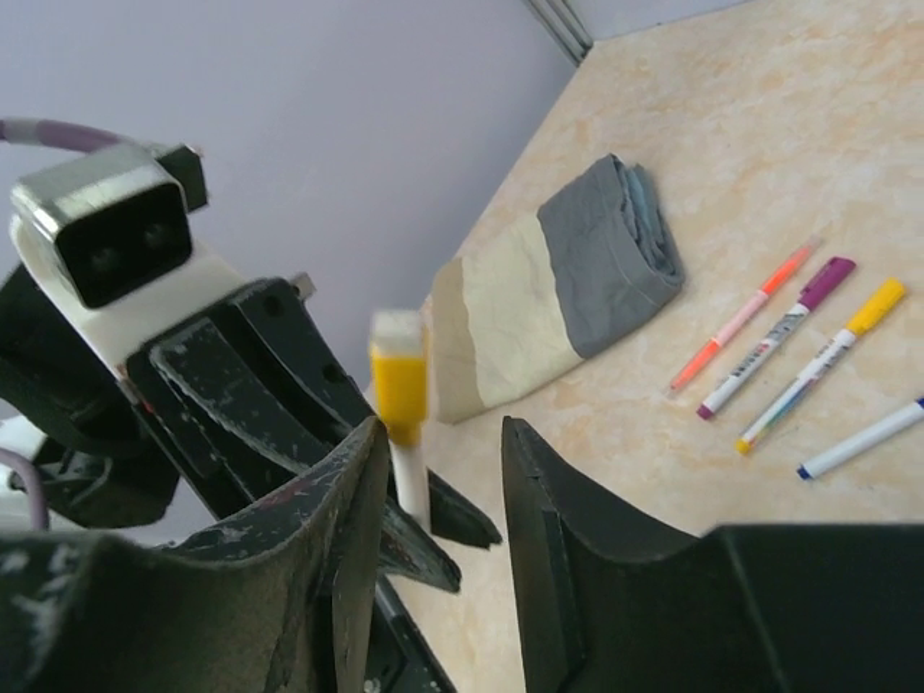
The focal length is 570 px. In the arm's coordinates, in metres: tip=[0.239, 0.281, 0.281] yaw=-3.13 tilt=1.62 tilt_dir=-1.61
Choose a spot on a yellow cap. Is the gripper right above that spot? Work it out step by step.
Yellow cap: pixel (892, 289)
Where the gripper would land: (447, 427)
Error right in the picture ≈ 0.133 m
Error up in the picture ≈ 0.171 m
Picture right, in the arm's axes = (cos(yaw), sin(yaw)) = (cos(-3.13), sin(-3.13)) = (-1.000, -0.012)
Picture up, in the arm's axes = (-sin(yaw), cos(yaw)) = (0.012, -1.000)
Move = error right × picture right + error up × picture up = 0.133 × (-1.000, -0.012) + 0.171 × (0.012, -1.000) = (-0.131, -0.173) m
New position = tip + move = (0.239, 0.281) + (-0.131, -0.173) = (0.108, 0.108) m
Distance to move = √((-0.131)² + (-0.173)²) = 0.217 m
Lined up (within 0.02 m)? 0.217 ≥ 0.02, so no
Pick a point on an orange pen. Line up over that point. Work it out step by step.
Orange pen: pixel (803, 253)
Where the gripper would land: (447, 427)
Error right in the picture ≈ 0.107 m
Error up in the picture ≈ 0.239 m
Picture right, in the arm's axes = (cos(yaw), sin(yaw)) = (cos(-3.13), sin(-3.13)) = (-1.000, -0.012)
Picture up, in the arm's axes = (-sin(yaw), cos(yaw)) = (0.012, -1.000)
Move = error right × picture right + error up × picture up = 0.107 × (-1.000, -0.012) + 0.239 × (0.012, -1.000) = (-0.104, -0.240) m
New position = tip + move = (0.239, 0.281) + (-0.104, -0.240) = (0.135, 0.041) m
Distance to move = √((-0.104)² + (-0.240)²) = 0.262 m
Lined up before the move (within 0.02 m)? 0.262 ≥ 0.02, so no
